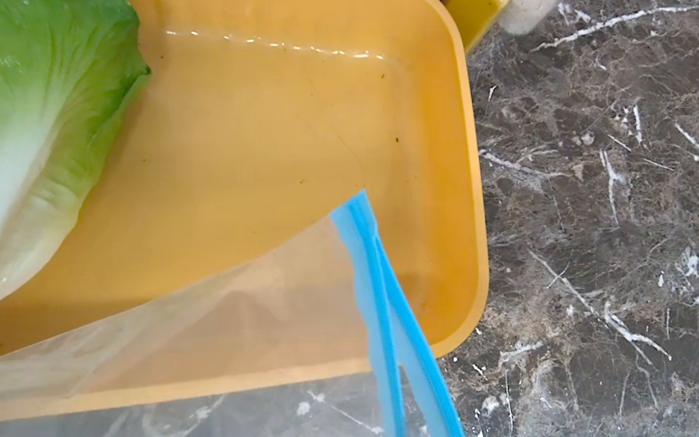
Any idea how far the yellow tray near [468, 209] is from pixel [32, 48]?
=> 252 mm
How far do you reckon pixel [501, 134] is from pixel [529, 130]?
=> 32 mm
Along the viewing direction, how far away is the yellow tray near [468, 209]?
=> 294 mm
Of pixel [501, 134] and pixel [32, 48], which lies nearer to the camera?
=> Pixel [32, 48]
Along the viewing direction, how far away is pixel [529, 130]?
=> 399 mm
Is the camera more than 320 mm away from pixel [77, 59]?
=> No
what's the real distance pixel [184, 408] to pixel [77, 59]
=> 200 mm
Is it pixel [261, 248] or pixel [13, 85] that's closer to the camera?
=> Pixel [13, 85]
